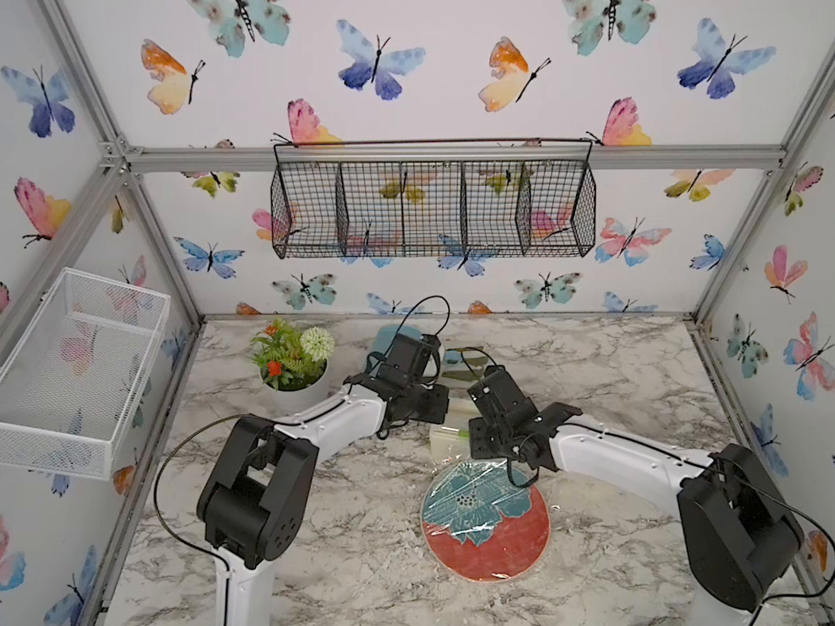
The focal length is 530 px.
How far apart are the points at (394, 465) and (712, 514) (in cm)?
60.7
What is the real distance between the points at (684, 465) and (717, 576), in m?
0.10
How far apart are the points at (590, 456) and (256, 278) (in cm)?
87.1
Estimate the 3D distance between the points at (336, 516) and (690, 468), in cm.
60.3
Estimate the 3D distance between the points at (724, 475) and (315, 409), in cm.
43.9
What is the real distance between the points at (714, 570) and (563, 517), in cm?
44.2
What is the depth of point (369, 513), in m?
0.93
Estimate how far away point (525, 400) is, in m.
0.73
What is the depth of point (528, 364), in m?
1.15
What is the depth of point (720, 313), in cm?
121.0
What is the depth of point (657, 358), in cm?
115.9
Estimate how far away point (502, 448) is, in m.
0.76
